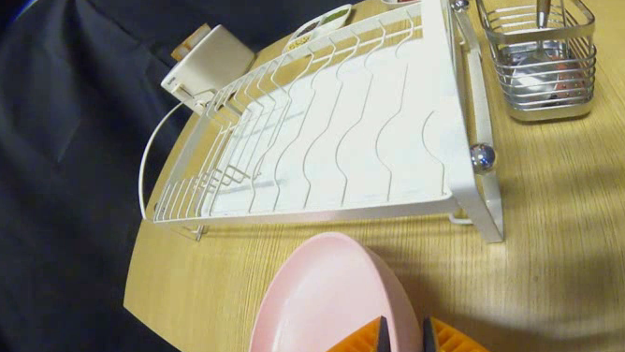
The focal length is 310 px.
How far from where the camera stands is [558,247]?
0.470ft

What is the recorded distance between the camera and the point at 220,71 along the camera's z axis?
2.093 ft

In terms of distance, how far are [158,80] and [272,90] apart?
2.483 feet

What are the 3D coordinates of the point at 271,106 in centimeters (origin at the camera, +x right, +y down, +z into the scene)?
(-6.9, -12.5, 47.4)

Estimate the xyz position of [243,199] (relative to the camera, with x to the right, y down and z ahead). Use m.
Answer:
(-0.090, 0.033, 0.388)

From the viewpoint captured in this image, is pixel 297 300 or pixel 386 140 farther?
pixel 386 140

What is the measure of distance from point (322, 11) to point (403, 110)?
583 millimetres

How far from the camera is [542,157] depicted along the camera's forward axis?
17.7 cm

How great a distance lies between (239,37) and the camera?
0.860 meters

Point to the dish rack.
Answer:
[330,129]

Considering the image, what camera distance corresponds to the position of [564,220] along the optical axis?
0.485ft

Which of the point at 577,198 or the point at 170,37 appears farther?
the point at 170,37

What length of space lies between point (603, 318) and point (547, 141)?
6.10 inches

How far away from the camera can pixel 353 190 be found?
0.901 ft

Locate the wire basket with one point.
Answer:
(545,60)

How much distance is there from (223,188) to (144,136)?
2.633 feet

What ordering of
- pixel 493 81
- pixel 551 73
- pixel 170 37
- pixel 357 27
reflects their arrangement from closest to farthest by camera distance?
pixel 551 73
pixel 493 81
pixel 357 27
pixel 170 37

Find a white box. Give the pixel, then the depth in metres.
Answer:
(209, 66), 0.612 metres

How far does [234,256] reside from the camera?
13.62 inches

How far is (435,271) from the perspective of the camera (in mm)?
190
